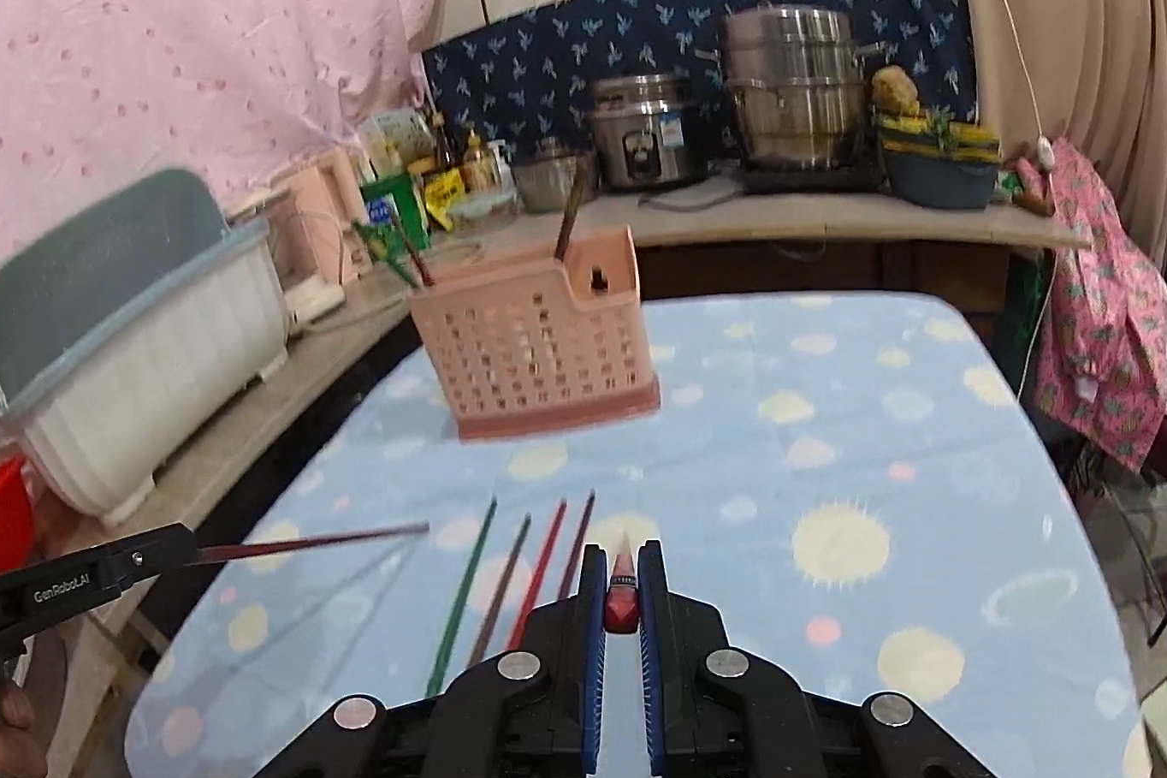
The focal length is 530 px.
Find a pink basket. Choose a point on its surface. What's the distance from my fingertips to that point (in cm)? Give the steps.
Where the fingertips would meet: pixel (629, 578), depth ~ 12.9 cm
Pink basket: pixel (533, 341), depth ~ 40.8 cm
Ahead = object depth - fingertip depth = 40.8 - 12.9 = 27.9 cm
Right of the fingertips ~ -7.3 cm
Down from the fingertips ~ -10.7 cm
Distance = sqrt(ahead**2 + right**2 + down**2) = sqrt(27.9**2 + (-7.3)**2 + (-10.7)**2) = 30.8 cm
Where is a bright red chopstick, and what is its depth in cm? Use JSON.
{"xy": [547, 549], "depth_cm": 34.2}
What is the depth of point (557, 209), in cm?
104.7
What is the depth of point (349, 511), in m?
0.414
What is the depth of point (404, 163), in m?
1.142
